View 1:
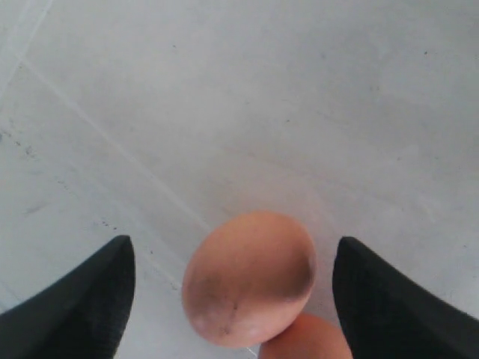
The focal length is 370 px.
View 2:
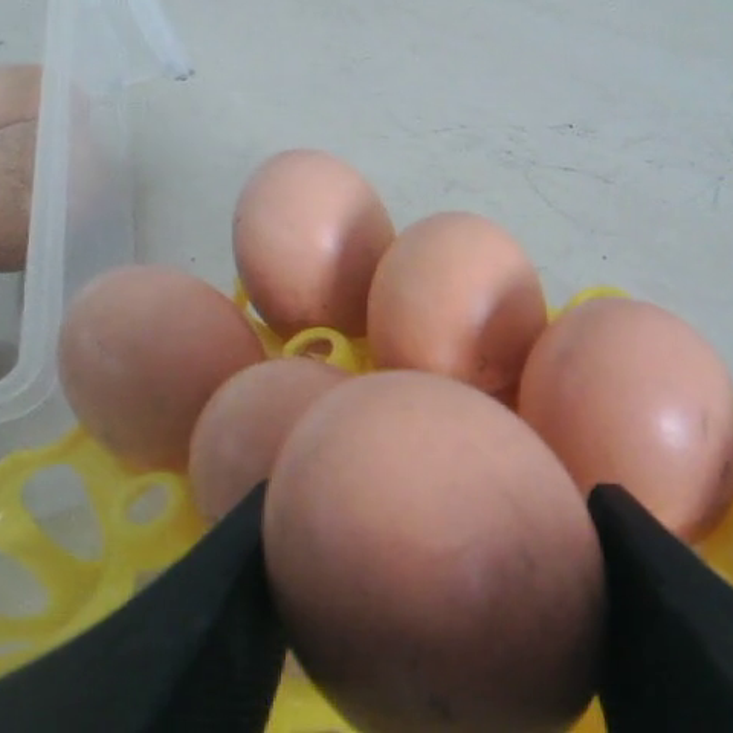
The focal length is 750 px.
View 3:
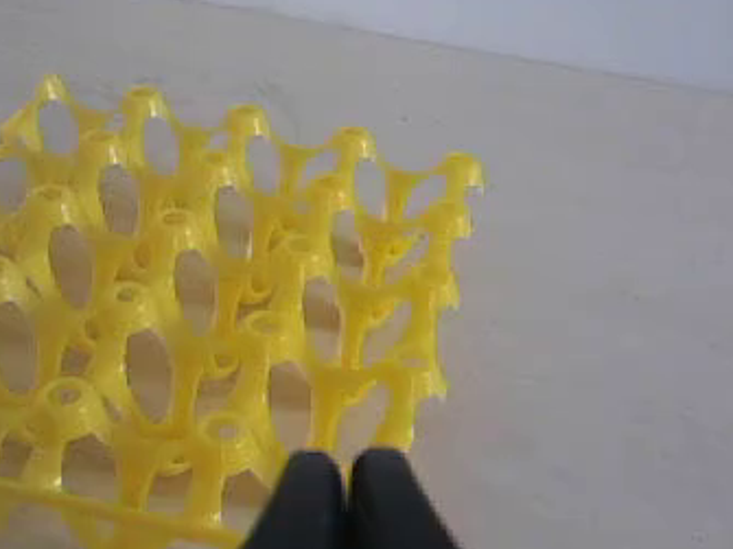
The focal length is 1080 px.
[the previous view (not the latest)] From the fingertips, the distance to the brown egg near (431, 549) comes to 4 cm.
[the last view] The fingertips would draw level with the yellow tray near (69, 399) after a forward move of 19 cm.
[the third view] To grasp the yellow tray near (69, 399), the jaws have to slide left.
